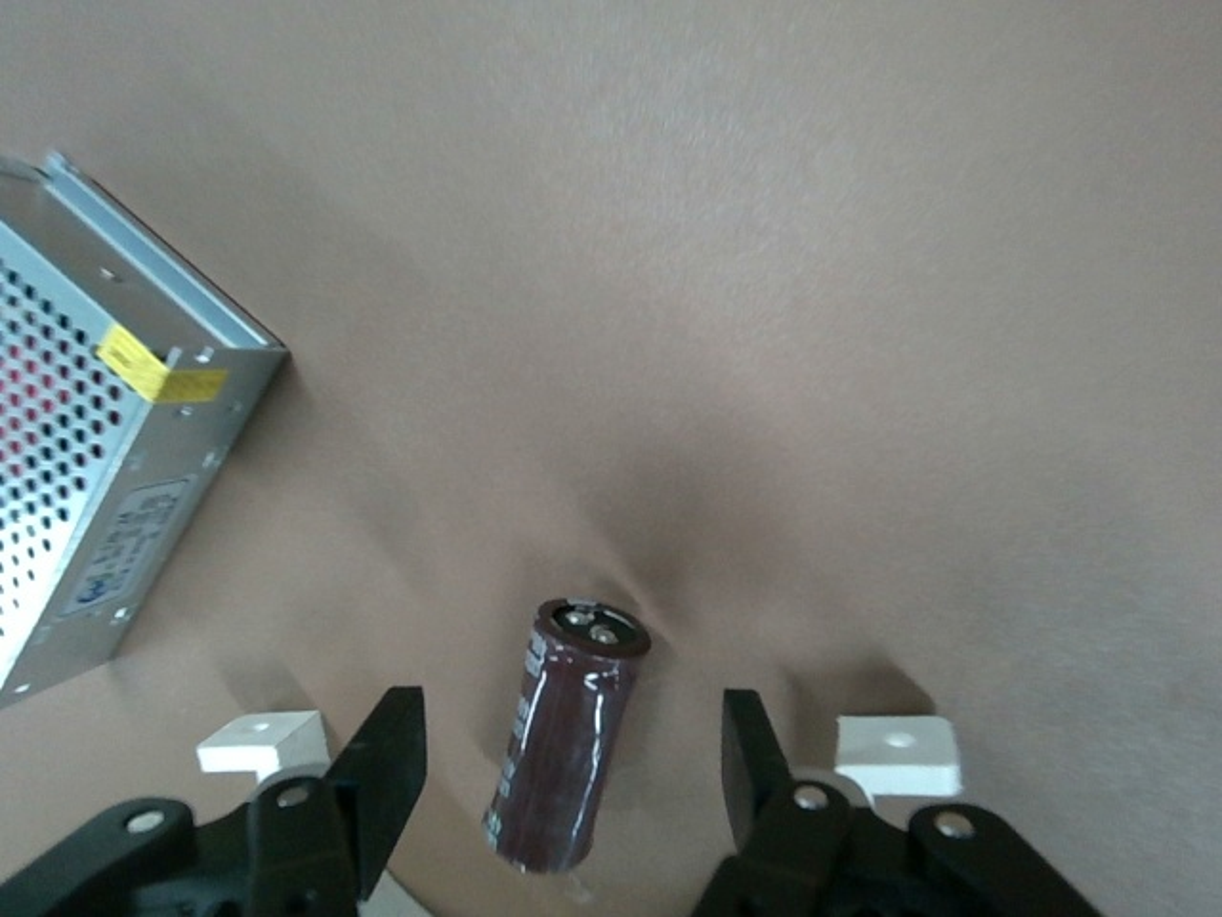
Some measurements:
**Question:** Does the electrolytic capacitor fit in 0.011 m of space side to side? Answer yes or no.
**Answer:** no

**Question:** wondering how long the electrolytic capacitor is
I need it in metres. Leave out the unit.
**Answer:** 0.064

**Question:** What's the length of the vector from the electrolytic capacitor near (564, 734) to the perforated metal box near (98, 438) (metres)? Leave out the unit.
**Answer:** 0.134

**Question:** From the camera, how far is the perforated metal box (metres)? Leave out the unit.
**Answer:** 0.180

